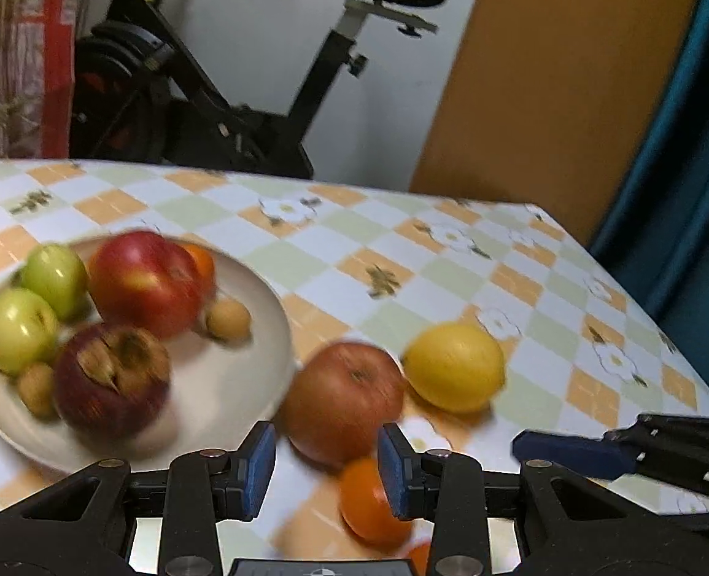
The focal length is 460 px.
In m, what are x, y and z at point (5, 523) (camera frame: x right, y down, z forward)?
(-0.061, 0.040, 0.055)

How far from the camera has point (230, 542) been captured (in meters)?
0.180

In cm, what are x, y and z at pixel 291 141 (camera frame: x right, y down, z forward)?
(-14.3, -34.5, 103.5)

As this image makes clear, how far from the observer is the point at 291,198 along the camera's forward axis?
47.2cm

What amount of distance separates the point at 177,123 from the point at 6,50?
498mm

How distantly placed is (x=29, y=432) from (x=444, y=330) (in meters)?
0.240

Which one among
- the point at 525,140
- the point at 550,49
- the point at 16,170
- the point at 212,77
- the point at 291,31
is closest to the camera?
the point at 16,170

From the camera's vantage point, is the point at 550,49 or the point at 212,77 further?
the point at 212,77

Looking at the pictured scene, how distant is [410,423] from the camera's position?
10.64 inches

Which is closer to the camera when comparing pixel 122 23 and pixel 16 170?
pixel 16 170

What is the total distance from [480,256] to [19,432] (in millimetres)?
436

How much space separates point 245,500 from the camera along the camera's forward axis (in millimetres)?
95

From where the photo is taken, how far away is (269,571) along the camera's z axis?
57 millimetres

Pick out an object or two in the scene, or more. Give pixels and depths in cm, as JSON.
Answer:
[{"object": "plate", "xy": [234, 374], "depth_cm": 25.6}]

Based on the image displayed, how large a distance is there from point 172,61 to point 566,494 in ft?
3.851

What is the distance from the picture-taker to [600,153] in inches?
24.14

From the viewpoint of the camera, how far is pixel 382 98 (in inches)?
47.29

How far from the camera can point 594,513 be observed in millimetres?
73
